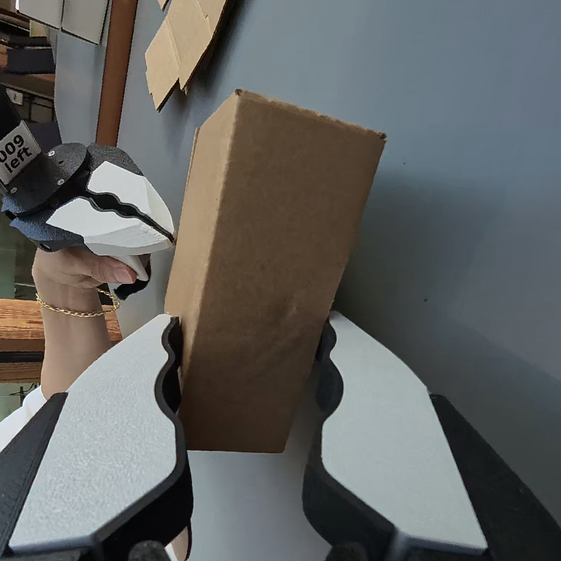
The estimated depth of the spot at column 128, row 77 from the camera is 22.8 inches.
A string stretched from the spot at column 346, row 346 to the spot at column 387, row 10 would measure 5.7 inches.
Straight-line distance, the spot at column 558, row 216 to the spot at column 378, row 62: 4.0 inches.
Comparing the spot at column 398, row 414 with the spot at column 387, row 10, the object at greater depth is the spot at column 387, row 10.
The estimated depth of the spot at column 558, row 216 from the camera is 4.6 inches.
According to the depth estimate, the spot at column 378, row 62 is 7.1 inches from the camera.
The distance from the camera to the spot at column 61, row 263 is 11.4 inches.
